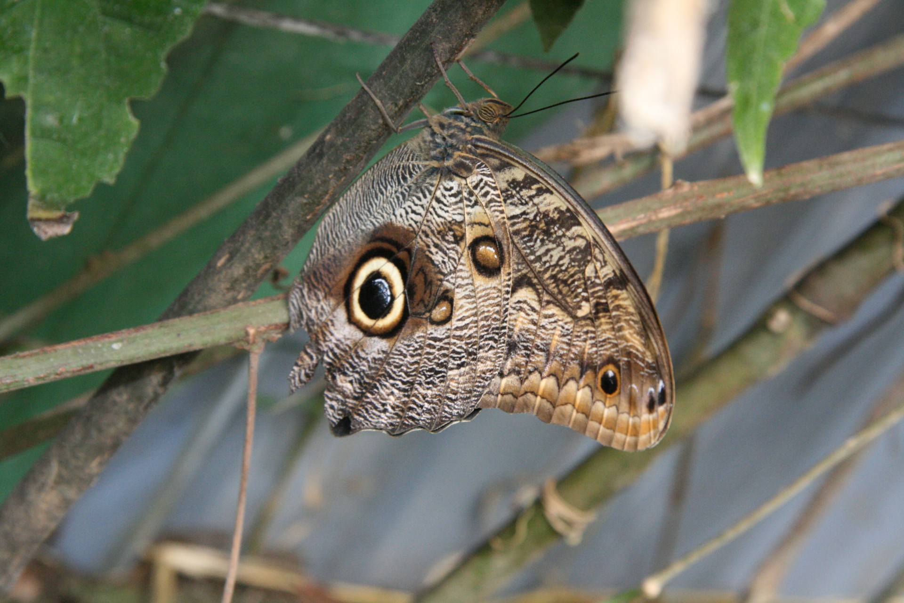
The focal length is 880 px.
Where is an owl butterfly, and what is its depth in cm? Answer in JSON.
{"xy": [476, 297], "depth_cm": 18.4}
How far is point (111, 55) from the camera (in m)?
0.15
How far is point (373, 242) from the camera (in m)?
0.18
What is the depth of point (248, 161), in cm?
26.8
